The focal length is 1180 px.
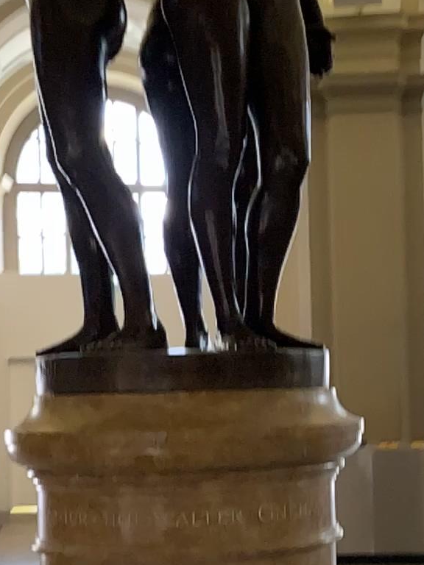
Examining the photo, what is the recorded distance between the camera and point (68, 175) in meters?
1.74

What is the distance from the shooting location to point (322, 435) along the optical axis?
1641 mm

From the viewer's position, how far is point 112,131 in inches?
71.9

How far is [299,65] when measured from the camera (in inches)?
68.4

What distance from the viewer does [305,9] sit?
1.81 meters

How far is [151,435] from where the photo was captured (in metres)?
1.55

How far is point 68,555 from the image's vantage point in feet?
5.31

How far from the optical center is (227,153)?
1654 millimetres

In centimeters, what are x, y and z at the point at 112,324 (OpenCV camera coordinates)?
(-15, 6, 175)

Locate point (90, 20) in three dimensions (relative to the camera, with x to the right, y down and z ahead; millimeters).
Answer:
(-172, -372, 1740)

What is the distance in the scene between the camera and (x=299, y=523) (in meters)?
1.64

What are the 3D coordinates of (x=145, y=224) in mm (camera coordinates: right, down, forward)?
(-99, -85, 1803)
